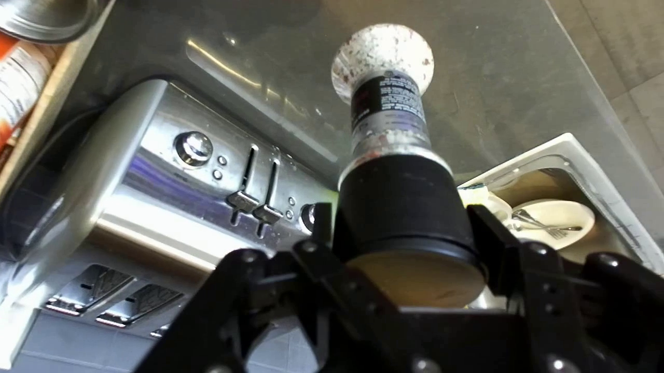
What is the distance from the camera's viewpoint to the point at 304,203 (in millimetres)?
470

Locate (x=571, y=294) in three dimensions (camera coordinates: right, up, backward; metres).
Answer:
(0.059, -0.026, -0.093)

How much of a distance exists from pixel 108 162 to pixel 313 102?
0.231 m

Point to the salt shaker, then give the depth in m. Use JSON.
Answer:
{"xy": [389, 111], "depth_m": 0.185}

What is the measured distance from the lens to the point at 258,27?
39.2cm

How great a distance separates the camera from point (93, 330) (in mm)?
473

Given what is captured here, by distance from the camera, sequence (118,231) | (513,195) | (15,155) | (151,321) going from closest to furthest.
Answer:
(118,231) → (15,155) → (151,321) → (513,195)

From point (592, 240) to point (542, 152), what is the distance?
0.511 m

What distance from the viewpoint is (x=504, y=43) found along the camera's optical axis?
403 millimetres

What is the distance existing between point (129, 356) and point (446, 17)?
0.555 meters

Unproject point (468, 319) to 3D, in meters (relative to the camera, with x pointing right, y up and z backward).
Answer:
(0.033, -0.033, -0.093)

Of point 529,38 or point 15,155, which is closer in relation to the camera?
point 15,155

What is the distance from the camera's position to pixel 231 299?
0.315 ft

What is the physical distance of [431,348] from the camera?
0.256 feet

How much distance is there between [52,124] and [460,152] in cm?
50.5

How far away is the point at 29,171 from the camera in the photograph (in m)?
0.443

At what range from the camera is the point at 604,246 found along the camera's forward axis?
0.903 meters

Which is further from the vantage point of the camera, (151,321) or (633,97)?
(633,97)
